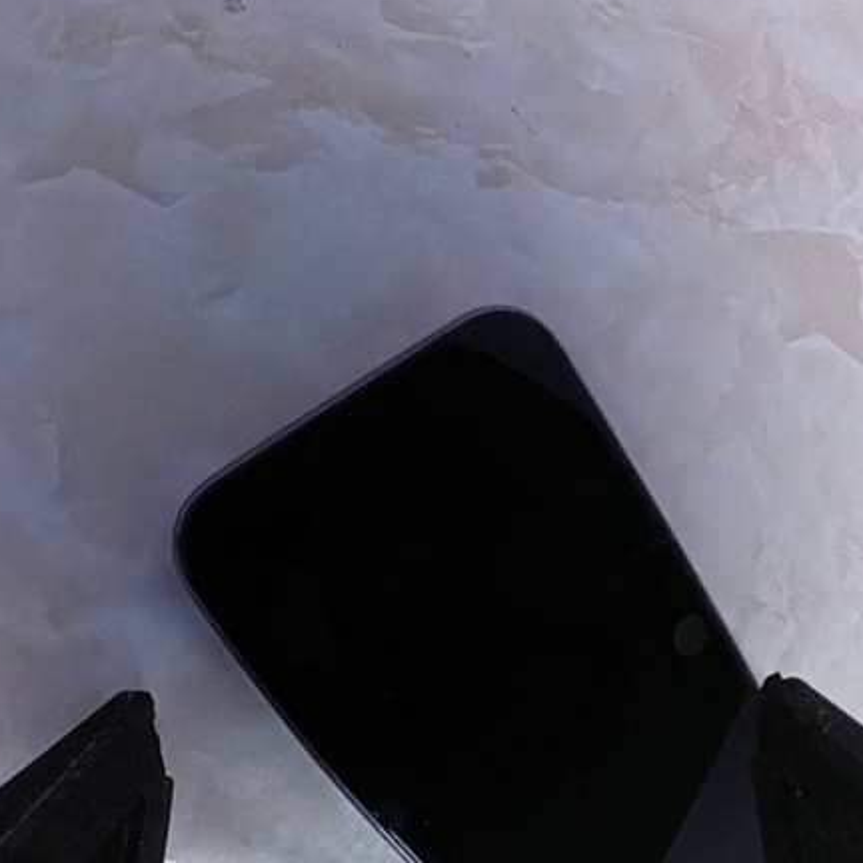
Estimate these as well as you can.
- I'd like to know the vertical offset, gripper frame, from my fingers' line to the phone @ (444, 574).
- Up: 1.0 cm.
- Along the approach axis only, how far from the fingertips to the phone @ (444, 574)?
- ~2.5 cm.
